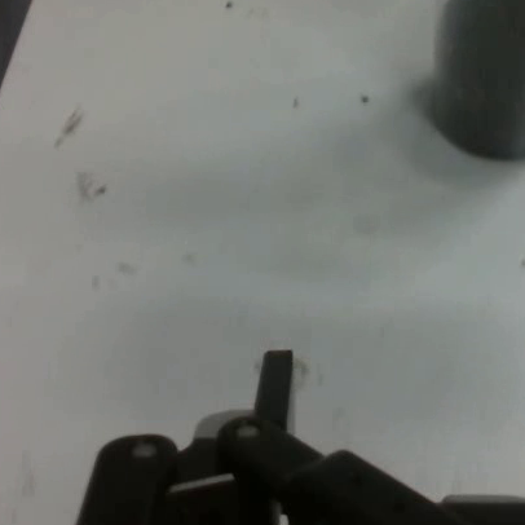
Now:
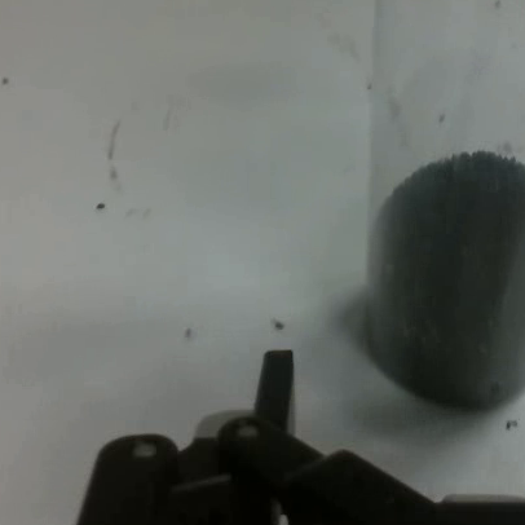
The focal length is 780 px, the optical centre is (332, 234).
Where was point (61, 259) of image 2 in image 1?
[200, 44]
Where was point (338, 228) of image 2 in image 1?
[417, 26]
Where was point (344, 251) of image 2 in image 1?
[421, 44]
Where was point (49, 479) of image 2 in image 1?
[198, 195]
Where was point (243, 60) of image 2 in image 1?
out of view
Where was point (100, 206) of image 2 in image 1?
[228, 5]
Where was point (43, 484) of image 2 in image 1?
[194, 198]
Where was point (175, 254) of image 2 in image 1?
[286, 43]
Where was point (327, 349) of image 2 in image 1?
[402, 118]
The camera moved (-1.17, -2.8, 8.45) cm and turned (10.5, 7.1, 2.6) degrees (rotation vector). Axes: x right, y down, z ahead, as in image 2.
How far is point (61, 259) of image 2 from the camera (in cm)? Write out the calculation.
Same point in image 1: (200, 44)
Lens distortion: small
With the camera's turn undone = (200, 44) rotated by (-10.5, -7.1, -2.6) degrees = (97, 196)
Parallax in y = 196 - 259 = -63 px
Pixels from centre = 196 - 234 = -38 px
Depth = (focal length * move down - pixels from centre * move ahead) / parallax = (780 * (-2.8) - (-38) * 8.45) / (-63) = (-2184 - (-321.1)) / (-63) = -1862.9 / (-63) = 29.6 cm
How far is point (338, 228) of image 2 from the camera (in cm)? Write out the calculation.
Same point in image 1: (417, 26)
Lens distortion: small
With the camera's turn undone = (417, 26) rotated by (-10.5, -7.1, -2.6) degrees = (313, 173)
Parallax in y = 173 - 228 = -55 px
Pixels from centre = 173 - 234 = -61 px
Depth = (focal length * move down - pixels from centre * move ahead) / parallax = (780 * (-2.8) - (-61) * 8.45) / (-55) = (-2184 - (-515.45)) / (-55) = -1668.55 / (-55) = 30.3 cm
